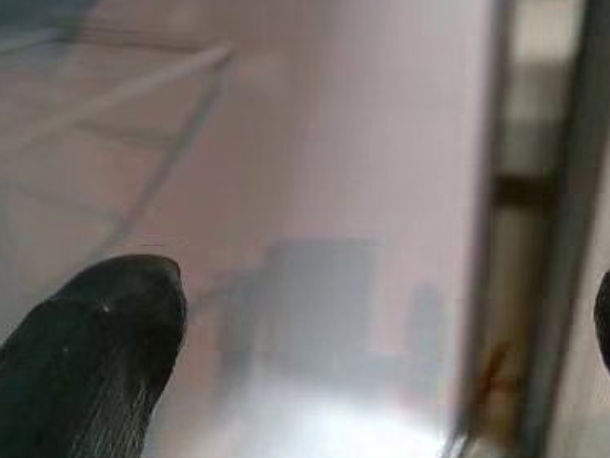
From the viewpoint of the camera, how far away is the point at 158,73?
301 mm

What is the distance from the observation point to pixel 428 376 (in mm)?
321

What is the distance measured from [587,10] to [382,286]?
146 millimetres

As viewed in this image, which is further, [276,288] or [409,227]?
[276,288]

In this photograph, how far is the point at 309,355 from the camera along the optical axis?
13.69 inches

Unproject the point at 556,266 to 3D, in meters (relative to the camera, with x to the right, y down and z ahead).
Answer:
(0.102, 0.015, 0.268)

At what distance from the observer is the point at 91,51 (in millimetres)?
310

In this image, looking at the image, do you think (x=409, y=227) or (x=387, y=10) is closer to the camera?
(x=387, y=10)

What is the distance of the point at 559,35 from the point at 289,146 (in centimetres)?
11.8

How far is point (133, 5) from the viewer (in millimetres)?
294

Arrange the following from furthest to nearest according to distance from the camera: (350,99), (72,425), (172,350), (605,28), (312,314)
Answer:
1. (312,314)
2. (350,99)
3. (605,28)
4. (172,350)
5. (72,425)

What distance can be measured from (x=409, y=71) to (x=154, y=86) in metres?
0.12

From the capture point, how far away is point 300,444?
326 millimetres

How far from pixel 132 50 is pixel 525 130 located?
0.17 m

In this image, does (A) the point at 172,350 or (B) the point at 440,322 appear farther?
(B) the point at 440,322

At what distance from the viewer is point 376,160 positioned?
10.84 inches

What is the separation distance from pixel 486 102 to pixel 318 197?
3.42 inches

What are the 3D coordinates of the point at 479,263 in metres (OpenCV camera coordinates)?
(0.075, 0.015, 0.284)

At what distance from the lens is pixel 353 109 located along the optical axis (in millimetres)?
268

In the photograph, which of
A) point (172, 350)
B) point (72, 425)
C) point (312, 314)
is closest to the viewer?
point (72, 425)

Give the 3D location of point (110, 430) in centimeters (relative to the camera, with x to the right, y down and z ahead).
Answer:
(-2.1, 2.2, 7.6)

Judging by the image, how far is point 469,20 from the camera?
0.756ft

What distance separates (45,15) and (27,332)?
285 millimetres
